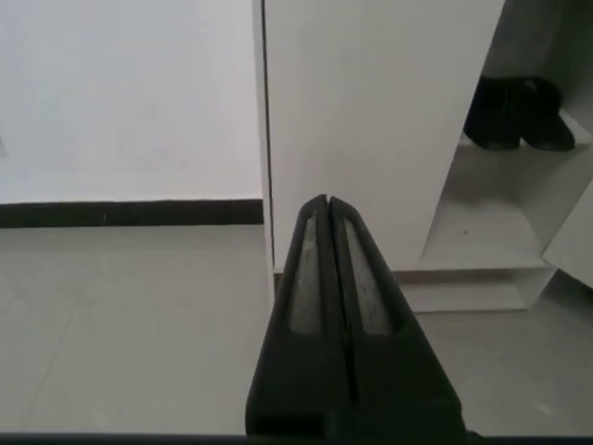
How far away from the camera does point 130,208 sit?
2.727 feet

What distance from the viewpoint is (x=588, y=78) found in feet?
1.87

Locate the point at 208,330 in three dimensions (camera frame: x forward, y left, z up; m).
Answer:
(0.696, 0.153, -0.186)

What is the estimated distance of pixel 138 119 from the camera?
715mm

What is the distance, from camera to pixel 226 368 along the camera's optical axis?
0.65 m

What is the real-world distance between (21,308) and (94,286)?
0.13 m

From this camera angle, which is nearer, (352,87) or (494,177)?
(352,87)

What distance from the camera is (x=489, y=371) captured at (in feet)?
2.17

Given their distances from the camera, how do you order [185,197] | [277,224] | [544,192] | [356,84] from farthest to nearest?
[185,197]
[544,192]
[277,224]
[356,84]

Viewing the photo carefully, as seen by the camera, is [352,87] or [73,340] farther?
[73,340]

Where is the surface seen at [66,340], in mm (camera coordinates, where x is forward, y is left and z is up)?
(679, 390, -200)

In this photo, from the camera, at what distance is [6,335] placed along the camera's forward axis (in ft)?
2.26

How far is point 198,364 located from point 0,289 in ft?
1.38

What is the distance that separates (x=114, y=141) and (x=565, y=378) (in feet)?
2.88

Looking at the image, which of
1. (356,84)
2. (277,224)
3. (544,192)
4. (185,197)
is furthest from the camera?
(185,197)

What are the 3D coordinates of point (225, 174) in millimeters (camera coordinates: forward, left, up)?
(800, 140, 93)

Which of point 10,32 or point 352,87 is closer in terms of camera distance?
point 352,87

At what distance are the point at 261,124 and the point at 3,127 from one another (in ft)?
1.84

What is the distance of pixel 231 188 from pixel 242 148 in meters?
0.10

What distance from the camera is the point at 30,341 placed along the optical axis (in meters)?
0.68

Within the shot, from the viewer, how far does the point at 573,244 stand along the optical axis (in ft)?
1.96

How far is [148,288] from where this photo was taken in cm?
75.5

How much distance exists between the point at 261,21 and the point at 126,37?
36.0 cm
